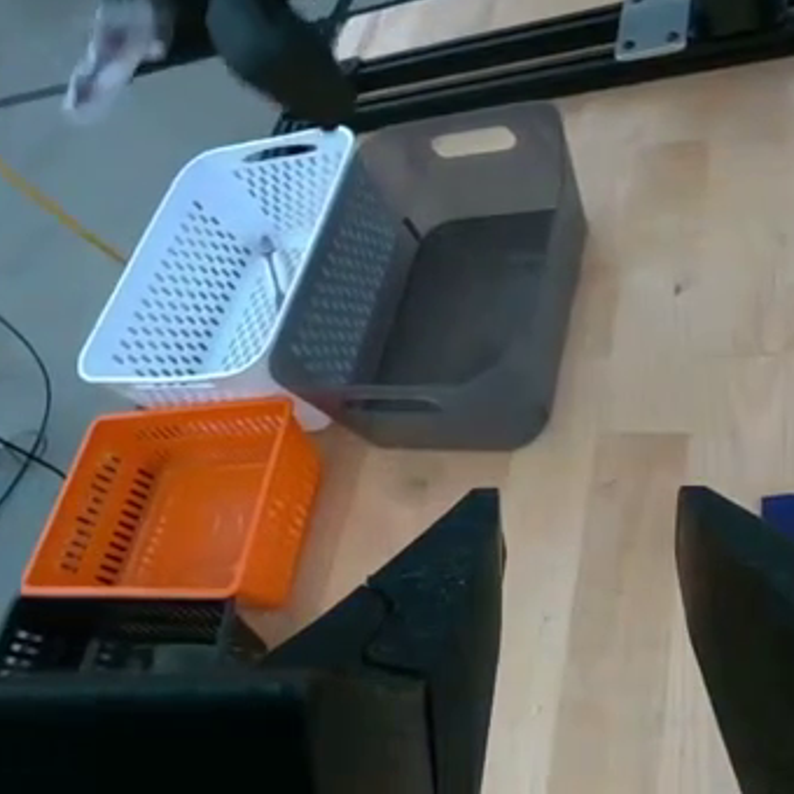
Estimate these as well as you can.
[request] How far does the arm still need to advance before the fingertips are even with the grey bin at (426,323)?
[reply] Approximately 14.6 in.
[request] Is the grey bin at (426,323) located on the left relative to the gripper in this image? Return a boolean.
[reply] True
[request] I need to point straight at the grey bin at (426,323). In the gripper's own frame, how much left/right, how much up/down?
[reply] Left 2.6 in, down 2.9 in.
